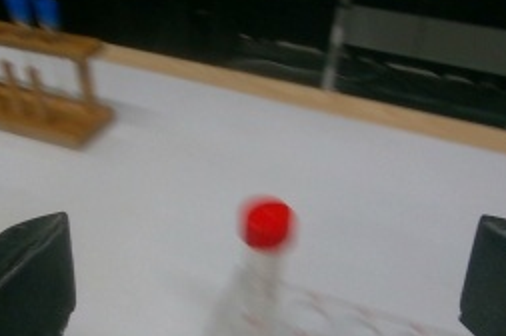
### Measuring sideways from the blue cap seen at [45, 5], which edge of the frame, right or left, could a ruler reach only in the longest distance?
Right.

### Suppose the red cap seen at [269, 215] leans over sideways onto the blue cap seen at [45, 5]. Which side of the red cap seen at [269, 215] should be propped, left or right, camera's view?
Left.

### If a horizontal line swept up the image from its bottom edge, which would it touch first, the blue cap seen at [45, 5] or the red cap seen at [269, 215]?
The red cap.

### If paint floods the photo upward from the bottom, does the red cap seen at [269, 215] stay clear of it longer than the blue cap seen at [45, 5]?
No.

